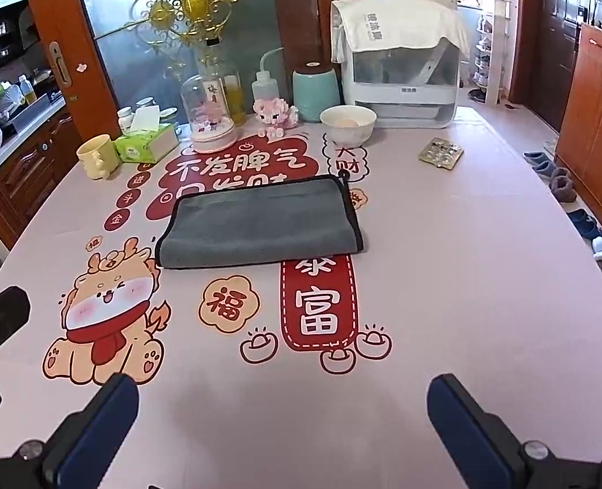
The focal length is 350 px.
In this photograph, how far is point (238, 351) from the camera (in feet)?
1.264

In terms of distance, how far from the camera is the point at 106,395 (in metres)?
0.086

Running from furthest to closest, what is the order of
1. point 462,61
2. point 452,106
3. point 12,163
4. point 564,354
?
point 12,163, point 452,106, point 462,61, point 564,354

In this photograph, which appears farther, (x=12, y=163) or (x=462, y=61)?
(x=12, y=163)

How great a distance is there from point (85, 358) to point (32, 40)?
2574 mm

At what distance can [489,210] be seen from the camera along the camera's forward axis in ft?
1.720

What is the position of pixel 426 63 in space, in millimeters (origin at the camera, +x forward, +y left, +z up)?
(626, -269, 388)

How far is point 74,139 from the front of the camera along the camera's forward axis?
171.5cm

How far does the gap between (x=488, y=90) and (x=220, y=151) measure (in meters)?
2.969

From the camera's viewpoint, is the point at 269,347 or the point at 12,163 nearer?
the point at 269,347

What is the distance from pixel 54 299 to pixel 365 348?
503 mm

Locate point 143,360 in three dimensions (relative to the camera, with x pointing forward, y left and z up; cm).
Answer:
(38.2, 19.9, -14.4)

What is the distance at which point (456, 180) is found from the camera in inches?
23.11

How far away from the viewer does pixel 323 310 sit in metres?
0.417

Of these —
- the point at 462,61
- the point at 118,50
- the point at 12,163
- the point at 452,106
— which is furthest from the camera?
the point at 12,163

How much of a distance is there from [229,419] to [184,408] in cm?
5.5

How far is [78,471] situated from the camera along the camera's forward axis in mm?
60

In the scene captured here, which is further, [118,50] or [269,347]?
[118,50]

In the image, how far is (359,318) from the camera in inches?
15.90

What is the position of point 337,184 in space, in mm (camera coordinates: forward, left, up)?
(568, -61, 100)

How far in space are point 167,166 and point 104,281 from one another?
331 mm

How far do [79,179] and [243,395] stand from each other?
747 mm

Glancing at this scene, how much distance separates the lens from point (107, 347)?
0.398 metres
